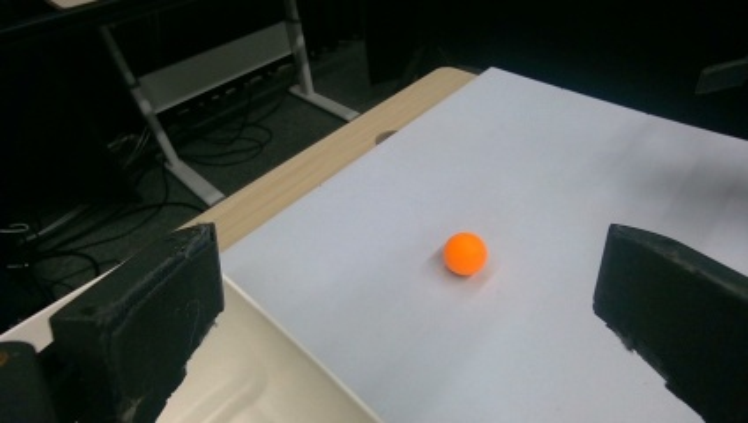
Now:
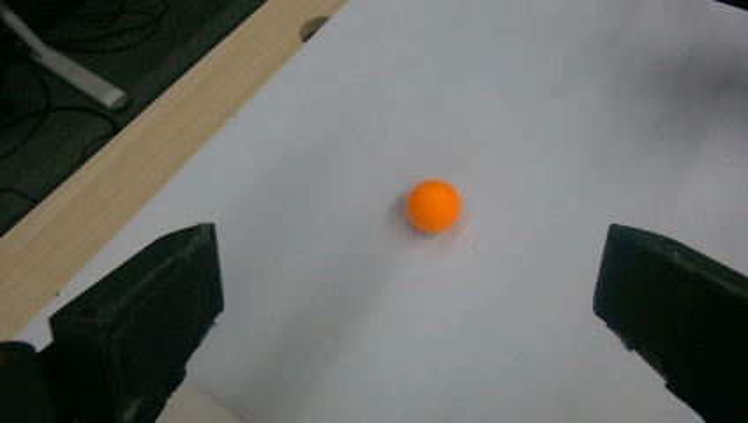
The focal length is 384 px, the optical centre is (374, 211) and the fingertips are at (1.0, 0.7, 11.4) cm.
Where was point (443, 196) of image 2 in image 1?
[472, 244]
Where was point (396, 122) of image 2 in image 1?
[440, 199]
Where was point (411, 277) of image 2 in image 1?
[444, 310]
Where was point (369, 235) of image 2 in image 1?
[411, 275]
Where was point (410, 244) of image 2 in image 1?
[445, 284]
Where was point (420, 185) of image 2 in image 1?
[453, 237]
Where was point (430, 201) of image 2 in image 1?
[461, 248]
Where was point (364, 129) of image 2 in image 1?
[415, 202]
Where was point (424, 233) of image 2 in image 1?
[458, 276]
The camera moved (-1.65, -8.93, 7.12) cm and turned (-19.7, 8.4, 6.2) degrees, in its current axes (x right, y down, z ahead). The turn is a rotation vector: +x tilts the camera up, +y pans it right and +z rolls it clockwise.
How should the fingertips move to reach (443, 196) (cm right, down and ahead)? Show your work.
Match in image 1: (472, 244)
Lens distortion: small
Corrected for the turn = (472, 244) rotated by (19.7, -8.4, -6.2) degrees = (411, 103)
Parallax in y = 103 - 196 = -93 px
Pixels from centre = 103 - 211 = -108 px
Depth = (focal length * move down - pixels from centre * move ahead) / parallax = (384 * (-8.93) - (-108) * 7.12) / (-93) = (-3429.12 - (-768.96)) / (-93) = -2660.16 / (-93) = 28.6 cm
Right of the camera = (x - centre x) * depth / focal length = (443 - 374) * 28.6 / 384 = 5.1 cm
Down from the camera = (y - centre y) * depth / focal length = (196 - 211) * 28.6 / 384 = -1.1 cm
Offset = (right, down, depth) - fingertips = (5.1, -1.1, 28.6) - (1.0, 0.7, 11.4) = (4.1, -1.8, 17.2) cm
Would the fingertips close on that exact spot? no
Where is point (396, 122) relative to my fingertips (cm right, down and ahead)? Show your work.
Match in image 1: (440, 199)
Lens distortion: small
Corrected for the turn = (440, 199) rotated by (19.7, -8.4, -6.2) degrees = (376, 56)
Parallax in y = 56 - 122 = -66 px
Pixels from centre = 56 - 211 = -155 px
Depth = (focal length * move down - pixels from centre * move ahead) / parallax = (384 * (-8.93) - (-155) * 7.12) / (-66) = (-3429.12 - (-1103.6)) / (-66) = -2325.52 / (-66) = 35.2 cm
Right of the camera = (x - centre x) * depth / focal length = (396 - 374) * 35.2 / 384 = 2.0 cm
Down from the camera = (y - centre y) * depth / focal length = (122 - 211) * 35.2 / 384 = -8.2 cm
Offset = (right, down, depth) - fingertips = (2.0, -8.2, 35.2) - (1.0, 0.7, 11.4) = (1.0, -8.9, 23.8) cm
Would the fingertips close on that exact spot? no
